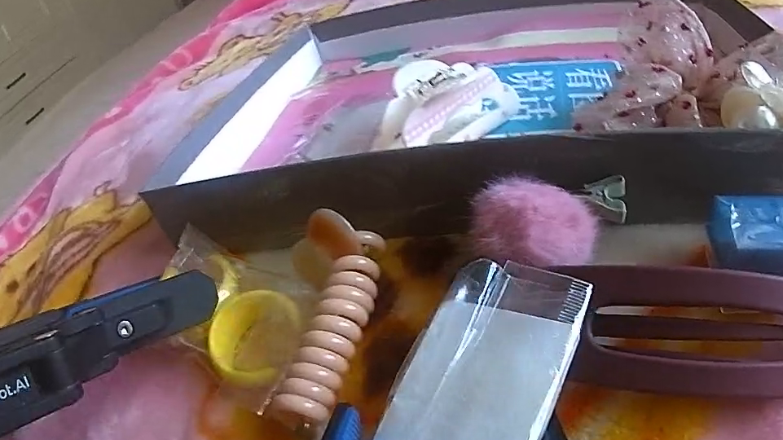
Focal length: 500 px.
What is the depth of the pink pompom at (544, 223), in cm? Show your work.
Actual size ~ 3.8 cm
Edges: (472, 214), (597, 230)
Apparent size = sqrt((597 - 472)**2 + (230 - 214)**2) = 126 px
Depth = focal length * actual size / apparent size = 500 * 3.8 / 126 = 15.1 cm
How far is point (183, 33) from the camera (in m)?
0.935
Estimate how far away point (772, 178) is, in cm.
14.2
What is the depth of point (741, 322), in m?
0.117
